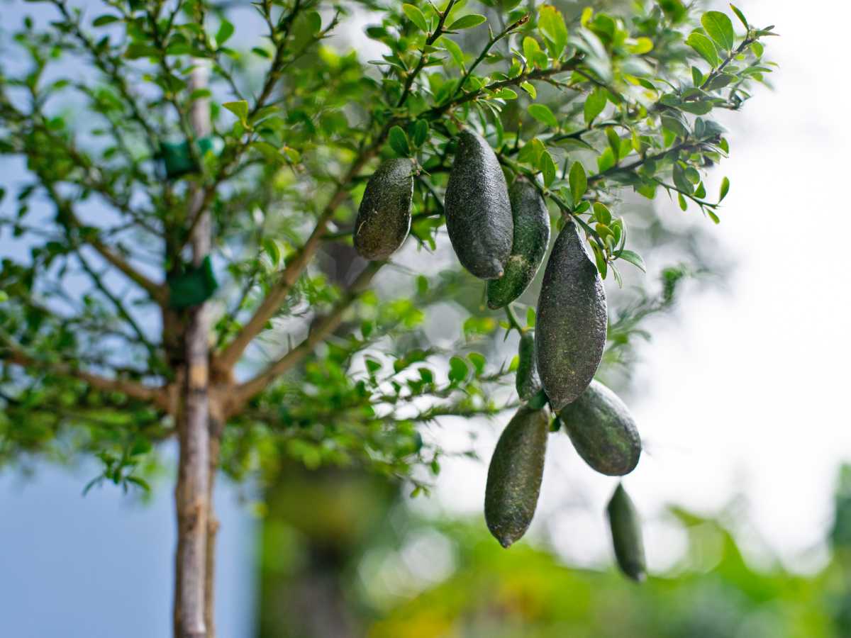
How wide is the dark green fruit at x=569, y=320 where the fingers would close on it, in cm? 2.6 cm
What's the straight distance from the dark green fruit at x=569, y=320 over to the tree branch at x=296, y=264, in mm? 217 mm
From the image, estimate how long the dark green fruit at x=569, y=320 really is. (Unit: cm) 6.9 cm
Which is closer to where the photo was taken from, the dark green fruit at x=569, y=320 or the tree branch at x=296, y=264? the dark green fruit
